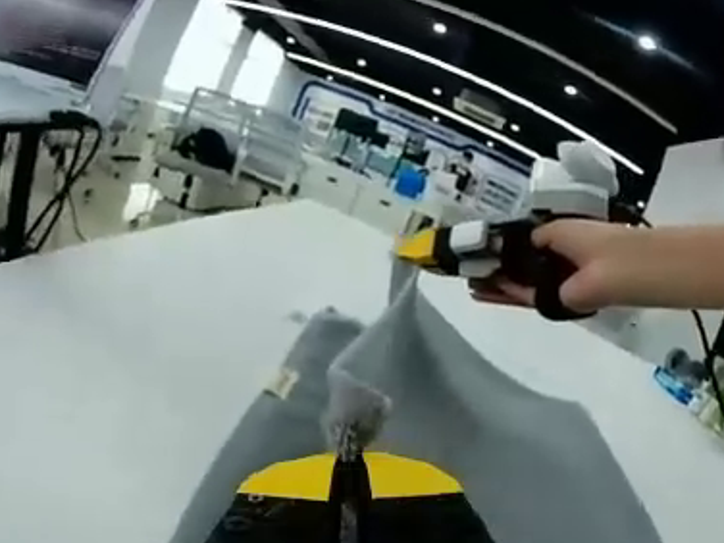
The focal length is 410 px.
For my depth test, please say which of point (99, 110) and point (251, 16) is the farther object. point (251, 16)
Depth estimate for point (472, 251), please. approximately 30.5 centimeters
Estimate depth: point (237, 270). approximately 46.2 centimeters
